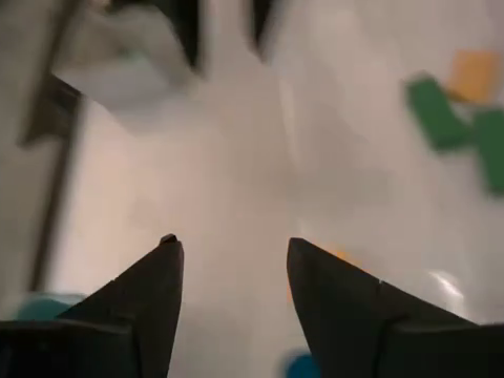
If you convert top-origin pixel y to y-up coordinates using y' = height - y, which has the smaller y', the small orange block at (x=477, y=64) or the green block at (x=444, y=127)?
the green block
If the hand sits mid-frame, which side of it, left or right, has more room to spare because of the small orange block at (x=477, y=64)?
left
